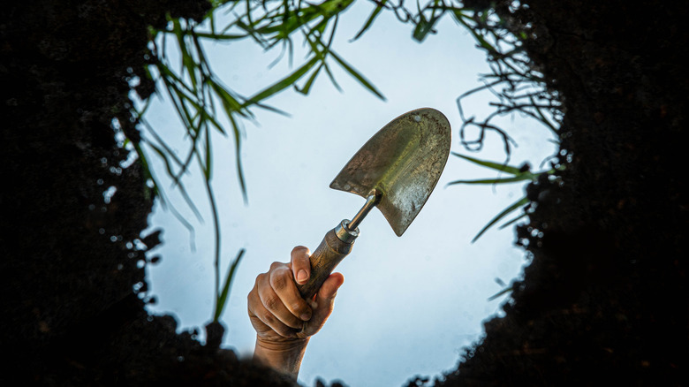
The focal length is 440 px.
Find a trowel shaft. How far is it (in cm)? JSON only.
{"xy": [365, 209], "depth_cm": 39.9}
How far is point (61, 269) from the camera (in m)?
0.323
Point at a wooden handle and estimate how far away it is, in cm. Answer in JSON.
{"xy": [327, 260], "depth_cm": 39.8}
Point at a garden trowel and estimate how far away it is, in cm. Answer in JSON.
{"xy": [386, 184], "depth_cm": 42.8}
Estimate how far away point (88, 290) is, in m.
0.334
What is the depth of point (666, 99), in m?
0.338
